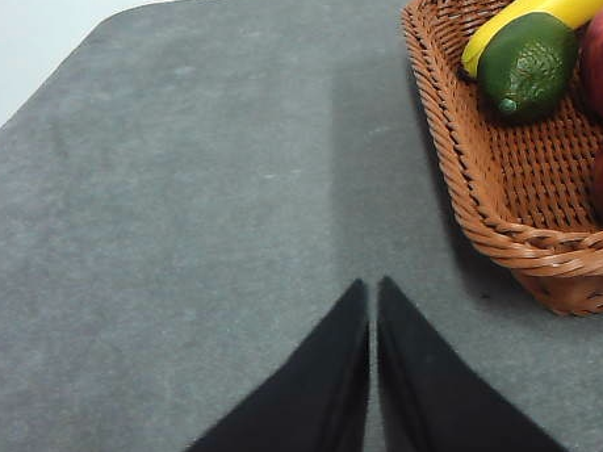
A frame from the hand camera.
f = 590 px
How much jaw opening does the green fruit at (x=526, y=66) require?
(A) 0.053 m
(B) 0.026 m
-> (A) 0.053 m
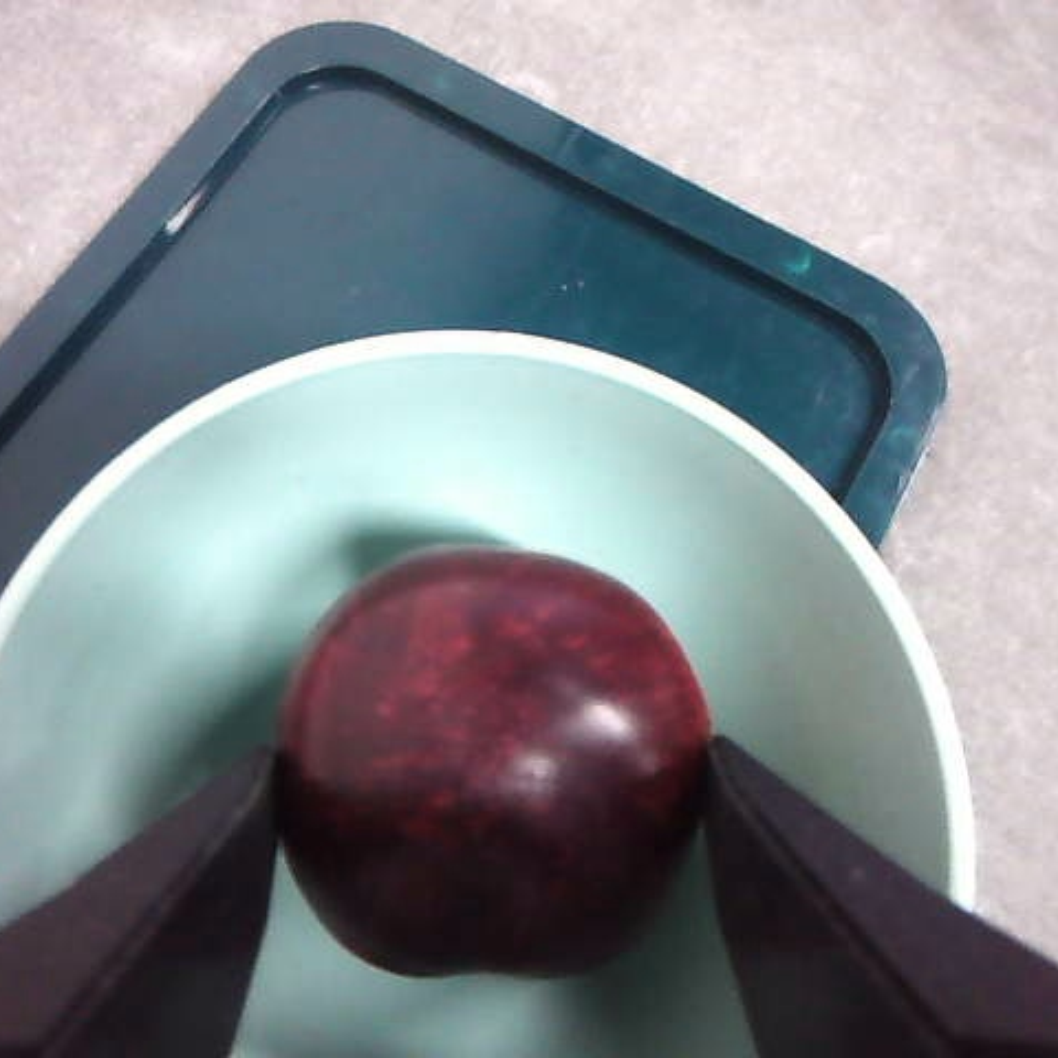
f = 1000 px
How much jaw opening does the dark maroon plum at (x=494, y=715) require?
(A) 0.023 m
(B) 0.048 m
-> (B) 0.048 m
